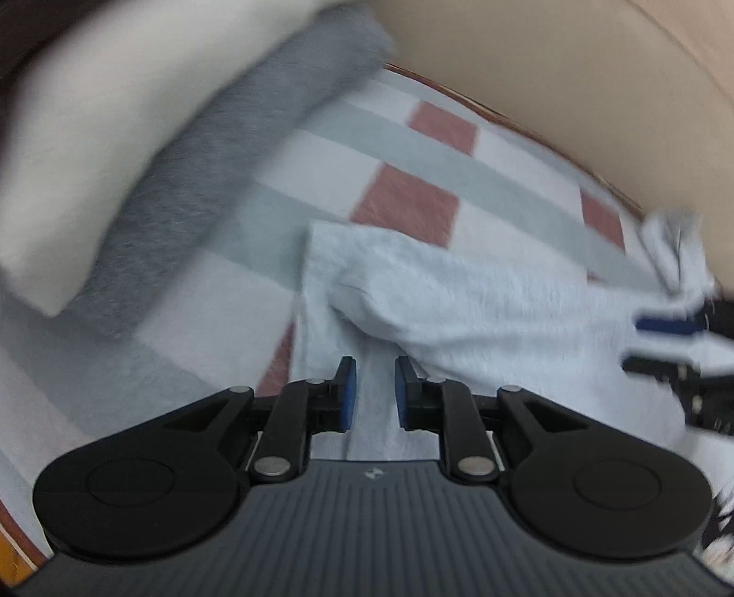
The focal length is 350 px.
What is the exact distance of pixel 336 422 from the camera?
99 mm

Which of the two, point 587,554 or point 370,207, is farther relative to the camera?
point 370,207

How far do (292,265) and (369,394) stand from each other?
0.306 ft

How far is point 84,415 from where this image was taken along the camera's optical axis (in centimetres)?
12.6

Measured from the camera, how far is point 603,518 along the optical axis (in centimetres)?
4.0

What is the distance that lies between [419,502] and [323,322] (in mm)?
149

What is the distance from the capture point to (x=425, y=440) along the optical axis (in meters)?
0.175

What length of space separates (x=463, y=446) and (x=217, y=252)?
0.181 meters

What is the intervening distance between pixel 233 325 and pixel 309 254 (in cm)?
6.6

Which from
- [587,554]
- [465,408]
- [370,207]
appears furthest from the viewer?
[370,207]

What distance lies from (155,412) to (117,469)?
0.363ft

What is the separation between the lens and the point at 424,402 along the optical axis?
0.101 meters

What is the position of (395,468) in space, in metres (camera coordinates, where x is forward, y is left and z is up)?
(0.062, -0.005, -0.033)

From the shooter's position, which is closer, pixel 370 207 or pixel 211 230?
pixel 211 230

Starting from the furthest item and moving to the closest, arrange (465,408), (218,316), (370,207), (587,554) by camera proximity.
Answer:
(370,207) → (218,316) → (465,408) → (587,554)

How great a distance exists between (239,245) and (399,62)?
1.143ft

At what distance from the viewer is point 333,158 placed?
27.3 cm

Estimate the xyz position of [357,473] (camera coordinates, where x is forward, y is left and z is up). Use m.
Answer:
(0.061, 0.002, -0.034)

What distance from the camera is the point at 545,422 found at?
0.265ft

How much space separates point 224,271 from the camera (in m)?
0.194

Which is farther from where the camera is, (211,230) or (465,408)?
(211,230)

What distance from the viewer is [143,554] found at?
0.034 metres

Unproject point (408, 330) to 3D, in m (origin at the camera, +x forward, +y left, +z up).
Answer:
(0.189, -0.023, -0.017)
